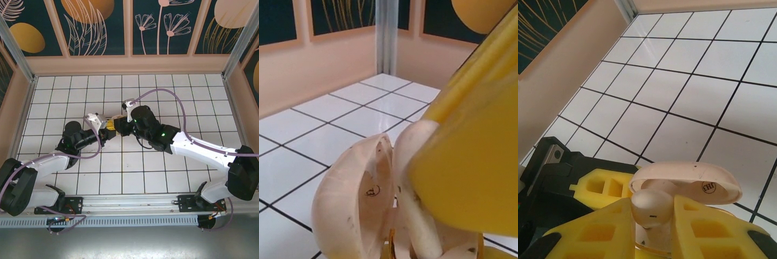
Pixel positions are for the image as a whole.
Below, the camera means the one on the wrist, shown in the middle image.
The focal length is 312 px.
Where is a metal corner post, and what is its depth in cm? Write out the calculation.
Location: (386, 16)
Opposite edges: (375, 17), (397, 17)
Apparent size = 397 − 375 = 22 px
True size ≈ 5.5 cm
Distance = focal length × true size / apparent size = 312 × 5.5 / 22 = 78.0 cm
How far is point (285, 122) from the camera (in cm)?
54.8
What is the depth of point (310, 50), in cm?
65.2
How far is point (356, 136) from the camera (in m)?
0.530
